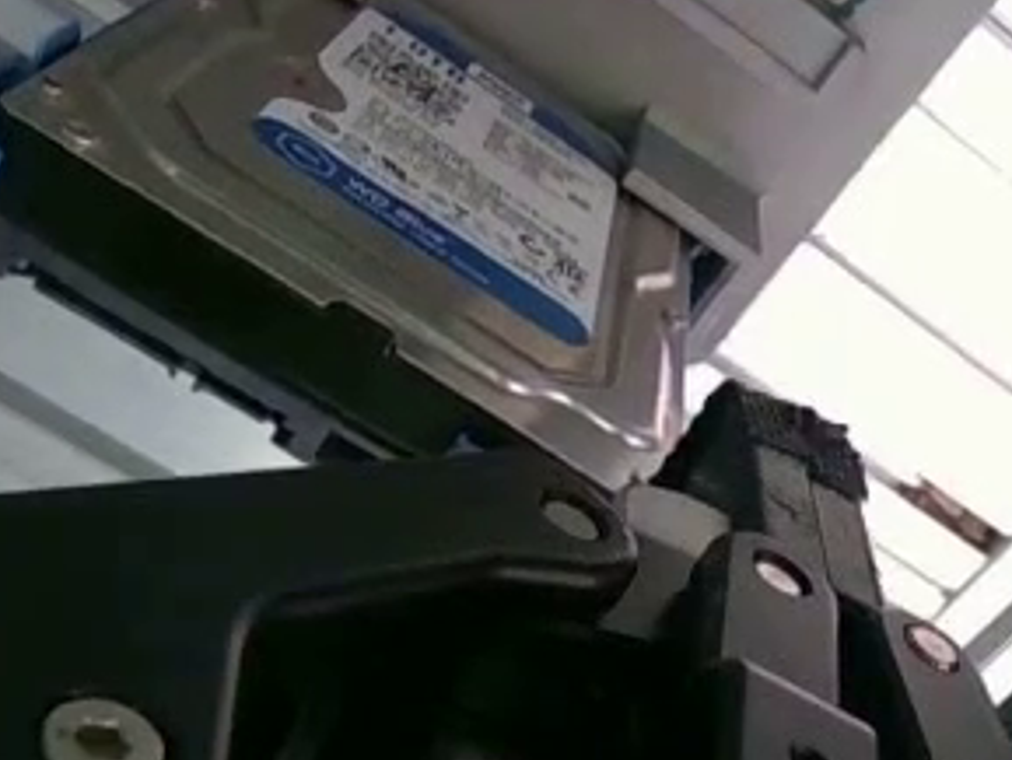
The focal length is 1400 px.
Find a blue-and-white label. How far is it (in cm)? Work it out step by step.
Position in the image: (435, 145)
Edge pixels: (326, 76), (603, 261)
Size in pixels = √((603 − 326)² + (261 − 76)²) = 333 px
Actual size ≈ 5.6 cm
Depth = focal length × actual size / size in pixels = 1400 × 5.6 / 333 = 23.5 cm
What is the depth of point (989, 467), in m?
0.37
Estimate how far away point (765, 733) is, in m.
0.09
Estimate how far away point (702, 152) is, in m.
0.31
